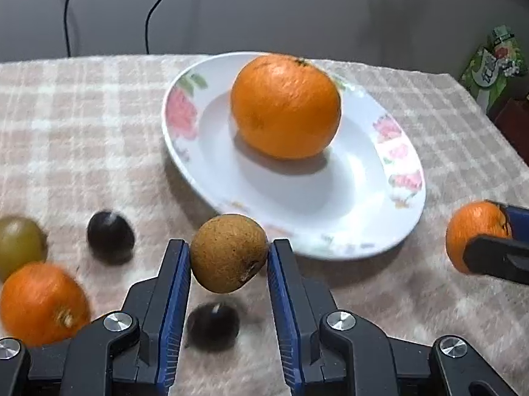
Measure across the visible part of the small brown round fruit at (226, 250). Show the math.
True size ≈ 2.4 cm
Opposite edges: (203, 225), (250, 278)
Apparent size = √((250 - 203)² + (278 - 225)²) = 71 px
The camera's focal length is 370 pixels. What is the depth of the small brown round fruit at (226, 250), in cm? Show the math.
Distance = focal length · true size / apparent size = 370 · 2.4 / 71 = 12.5 cm
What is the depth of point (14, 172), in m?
0.20
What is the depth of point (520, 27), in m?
0.73
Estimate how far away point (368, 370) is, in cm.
6.2
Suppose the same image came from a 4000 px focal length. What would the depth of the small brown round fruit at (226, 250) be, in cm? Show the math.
Distance = focal length · true size / apparent size = 4000 · 2.4 / 71 = 135.2 cm
